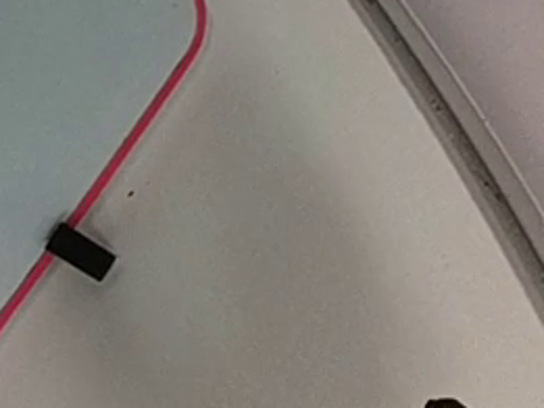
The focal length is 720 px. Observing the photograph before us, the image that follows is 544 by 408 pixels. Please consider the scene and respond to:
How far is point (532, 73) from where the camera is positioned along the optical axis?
0.913 feet

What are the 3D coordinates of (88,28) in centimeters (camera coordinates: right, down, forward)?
(-7.5, -7.3, 28.3)

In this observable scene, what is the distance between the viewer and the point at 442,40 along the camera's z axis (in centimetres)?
33.5

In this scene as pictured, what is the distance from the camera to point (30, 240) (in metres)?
0.289

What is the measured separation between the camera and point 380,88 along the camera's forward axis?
0.337m

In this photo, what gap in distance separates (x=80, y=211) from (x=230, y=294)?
77 mm

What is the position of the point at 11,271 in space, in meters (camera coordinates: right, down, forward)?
(-0.107, 0.030, 0.285)

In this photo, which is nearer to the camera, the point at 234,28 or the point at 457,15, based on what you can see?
the point at 457,15

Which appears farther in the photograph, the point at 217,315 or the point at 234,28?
the point at 234,28

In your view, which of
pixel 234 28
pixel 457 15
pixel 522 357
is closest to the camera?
pixel 522 357

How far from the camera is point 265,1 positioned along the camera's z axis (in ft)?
1.191

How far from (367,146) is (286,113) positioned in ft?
0.136

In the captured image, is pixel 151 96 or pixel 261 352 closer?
pixel 261 352

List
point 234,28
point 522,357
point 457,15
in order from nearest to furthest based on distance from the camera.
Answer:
point 522,357, point 457,15, point 234,28

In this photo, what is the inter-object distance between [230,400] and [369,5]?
20.5cm

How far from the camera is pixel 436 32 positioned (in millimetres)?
340

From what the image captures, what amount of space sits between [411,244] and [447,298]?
1.10 inches

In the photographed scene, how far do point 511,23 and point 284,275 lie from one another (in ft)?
0.456

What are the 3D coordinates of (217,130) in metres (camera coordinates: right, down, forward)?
(-0.025, -0.034, 0.334)

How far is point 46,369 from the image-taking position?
291 mm

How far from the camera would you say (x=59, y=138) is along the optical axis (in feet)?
0.941

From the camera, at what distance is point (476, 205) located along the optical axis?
1.014 feet

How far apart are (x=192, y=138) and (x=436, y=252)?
0.123 metres
